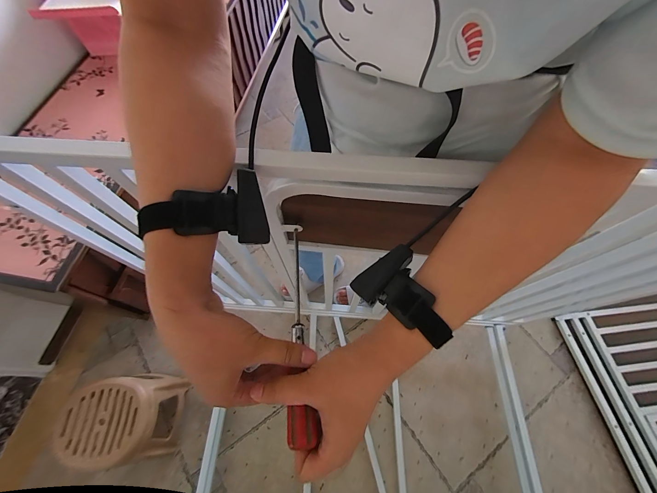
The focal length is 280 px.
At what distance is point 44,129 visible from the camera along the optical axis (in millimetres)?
835

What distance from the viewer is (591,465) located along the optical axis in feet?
3.067

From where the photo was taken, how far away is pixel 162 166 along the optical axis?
0.224m

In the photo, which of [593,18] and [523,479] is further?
[523,479]

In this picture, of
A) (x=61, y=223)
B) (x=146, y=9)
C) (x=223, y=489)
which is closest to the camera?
(x=146, y=9)

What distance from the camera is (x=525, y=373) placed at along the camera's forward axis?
1.051 m

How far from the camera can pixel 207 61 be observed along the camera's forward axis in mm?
240

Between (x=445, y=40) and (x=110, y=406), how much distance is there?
108.8 cm

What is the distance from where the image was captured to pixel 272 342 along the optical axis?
0.255 m

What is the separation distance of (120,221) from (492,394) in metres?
1.212

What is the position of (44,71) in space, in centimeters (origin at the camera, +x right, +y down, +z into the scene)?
(-87.1, -53.8, 87.4)

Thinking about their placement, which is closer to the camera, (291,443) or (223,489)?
(291,443)

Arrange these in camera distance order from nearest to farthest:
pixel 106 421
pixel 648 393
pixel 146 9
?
pixel 146 9 < pixel 106 421 < pixel 648 393

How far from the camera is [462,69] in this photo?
0.605 ft

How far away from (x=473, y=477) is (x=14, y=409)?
4.959 ft

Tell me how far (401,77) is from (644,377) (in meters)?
1.484

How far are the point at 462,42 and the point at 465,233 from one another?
13.7 cm

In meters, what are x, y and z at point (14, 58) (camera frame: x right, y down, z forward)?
(-0.861, -0.516, 0.779)

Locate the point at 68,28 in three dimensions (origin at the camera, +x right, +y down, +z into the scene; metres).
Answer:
(-0.847, -0.711, 0.926)

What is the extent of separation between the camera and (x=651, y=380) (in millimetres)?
1021

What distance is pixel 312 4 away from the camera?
0.623ft

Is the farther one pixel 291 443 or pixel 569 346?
pixel 569 346

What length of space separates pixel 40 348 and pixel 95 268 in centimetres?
56.4
